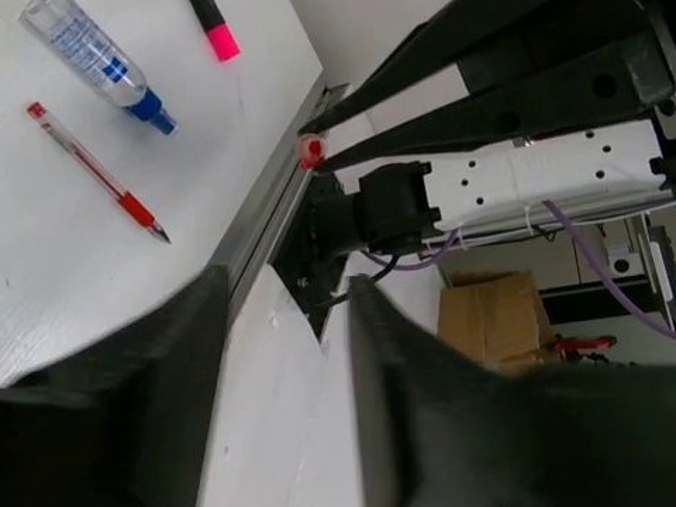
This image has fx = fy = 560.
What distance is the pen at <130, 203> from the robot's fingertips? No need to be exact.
The pen at <130, 203> is located 27 cm from the end effector's fingertips.
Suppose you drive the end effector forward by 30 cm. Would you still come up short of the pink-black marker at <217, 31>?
Yes
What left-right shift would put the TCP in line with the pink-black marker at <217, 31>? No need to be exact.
With respect to the gripper tips, the lateral displacement of the pink-black marker at <217, 31> is 8 cm left.
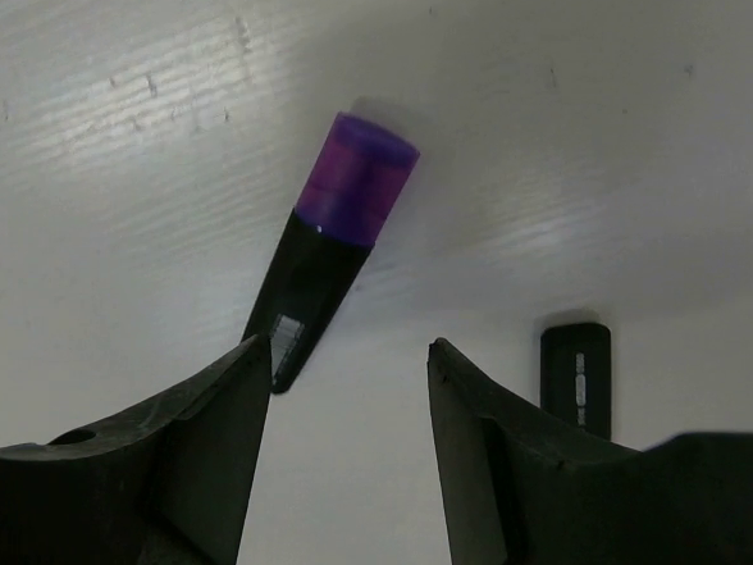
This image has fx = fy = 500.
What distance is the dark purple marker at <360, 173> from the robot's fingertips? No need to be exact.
The dark purple marker at <360, 173> is located 5 cm from the end effector's fingertips.
